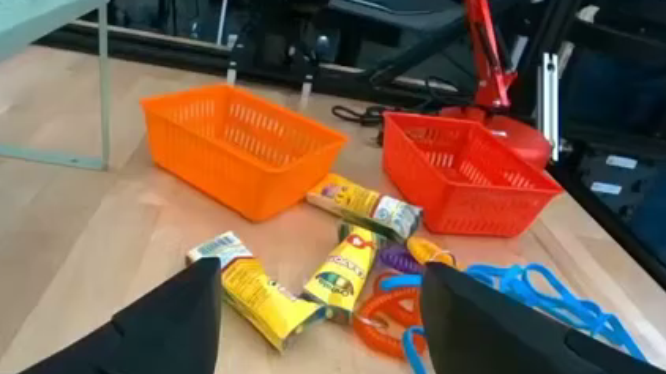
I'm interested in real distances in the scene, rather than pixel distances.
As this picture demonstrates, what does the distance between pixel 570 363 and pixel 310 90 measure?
761mm

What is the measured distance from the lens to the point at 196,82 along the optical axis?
29.86 inches

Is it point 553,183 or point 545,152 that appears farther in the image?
point 545,152

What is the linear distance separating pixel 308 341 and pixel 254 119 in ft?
0.96

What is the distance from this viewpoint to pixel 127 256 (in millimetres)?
361

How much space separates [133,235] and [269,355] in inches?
6.09

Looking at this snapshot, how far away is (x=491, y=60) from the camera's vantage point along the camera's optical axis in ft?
2.24

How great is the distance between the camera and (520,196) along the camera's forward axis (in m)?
0.48

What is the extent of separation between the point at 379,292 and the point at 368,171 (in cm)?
25.5

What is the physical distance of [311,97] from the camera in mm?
799

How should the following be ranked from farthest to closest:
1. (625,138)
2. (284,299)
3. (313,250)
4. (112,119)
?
(625,138) > (112,119) > (313,250) > (284,299)

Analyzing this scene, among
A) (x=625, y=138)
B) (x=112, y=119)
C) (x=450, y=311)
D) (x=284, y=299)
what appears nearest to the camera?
(x=450, y=311)

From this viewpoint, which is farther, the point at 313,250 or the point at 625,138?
the point at 625,138

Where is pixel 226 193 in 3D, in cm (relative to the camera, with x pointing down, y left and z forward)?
(0.6, 9.4, 44.2)

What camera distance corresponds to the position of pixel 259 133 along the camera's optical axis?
0.55 m

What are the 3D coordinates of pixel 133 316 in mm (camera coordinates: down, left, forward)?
(20, 30, 74)

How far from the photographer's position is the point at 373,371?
12.63 inches

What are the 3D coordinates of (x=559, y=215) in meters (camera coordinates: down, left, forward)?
(0.032, -0.251, 0.607)

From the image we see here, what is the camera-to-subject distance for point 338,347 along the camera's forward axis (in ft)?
1.09

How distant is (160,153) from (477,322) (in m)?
0.44

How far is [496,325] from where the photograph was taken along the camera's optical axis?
0.261ft

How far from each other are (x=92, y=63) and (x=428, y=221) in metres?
0.55

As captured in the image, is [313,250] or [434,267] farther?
[313,250]
